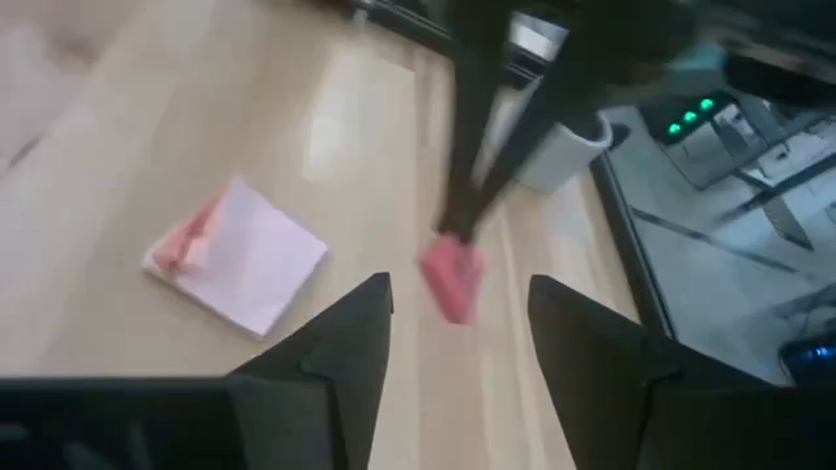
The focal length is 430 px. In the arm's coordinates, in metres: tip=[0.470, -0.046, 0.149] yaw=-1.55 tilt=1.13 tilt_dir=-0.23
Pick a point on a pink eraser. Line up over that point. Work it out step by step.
Pink eraser: pixel (451, 263)
Where the gripper would land: (455, 306)
Offset right in the picture ≈ -0.002 m
Offset up in the picture ≈ 0.012 m
Picture right, in the arm's axes = (cos(yaw), sin(yaw)) = (cos(-1.55), sin(-1.55)) = (0.021, -1.000)
Picture up, in the arm's axes = (-sin(yaw), cos(yaw)) = (1.000, 0.021)
Move = offset right × picture right + offset up × picture up = -0.002 × (0.021, -1.000) + 0.012 × (1.000, 0.021) = (0.012, 0.002) m
Target = tip + move = (0.470, -0.046) + (0.012, 0.002) = (0.482, -0.044) m
Distance to move = √(0.012² + 0.002²) = 0.012 m
Lined up before the move (within 0.02 m)? 0.012 < 0.02, so yes
